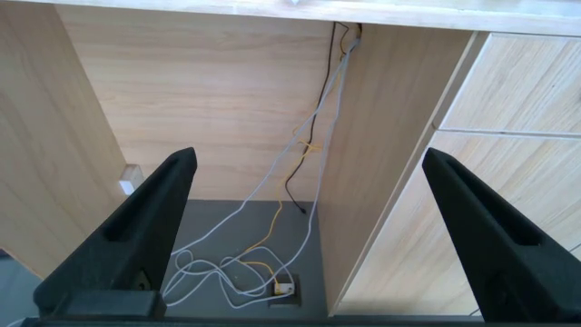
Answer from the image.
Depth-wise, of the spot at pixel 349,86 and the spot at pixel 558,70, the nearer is the spot at pixel 558,70.
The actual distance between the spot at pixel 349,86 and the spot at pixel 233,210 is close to 69.3 centimeters.
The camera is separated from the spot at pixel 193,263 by 111.7 centimeters.
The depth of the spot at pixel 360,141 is 73.2 centimeters.
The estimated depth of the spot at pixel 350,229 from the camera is 79.9 centimeters.
